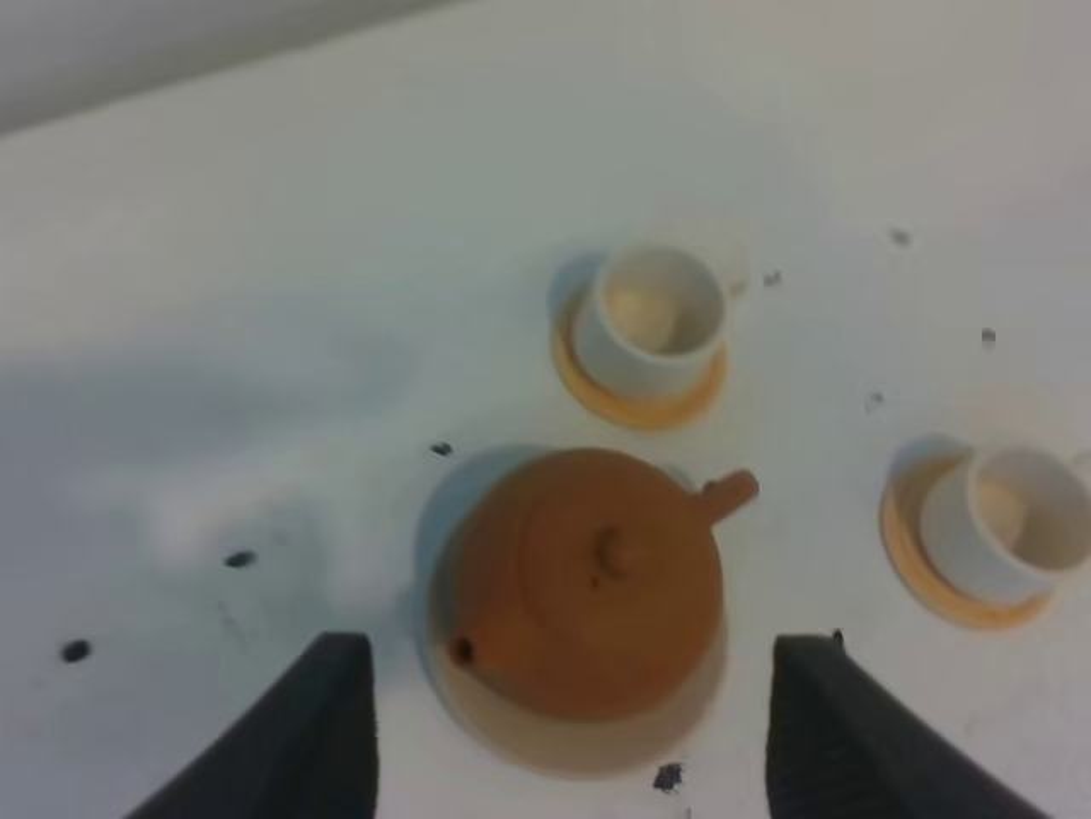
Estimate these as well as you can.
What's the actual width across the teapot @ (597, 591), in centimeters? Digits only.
8.2

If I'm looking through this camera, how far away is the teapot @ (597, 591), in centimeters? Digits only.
30.2

